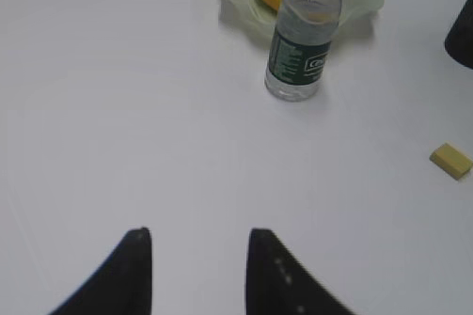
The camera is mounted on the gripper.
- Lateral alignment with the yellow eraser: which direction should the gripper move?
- Right.
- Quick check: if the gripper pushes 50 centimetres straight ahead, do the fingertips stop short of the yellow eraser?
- No.
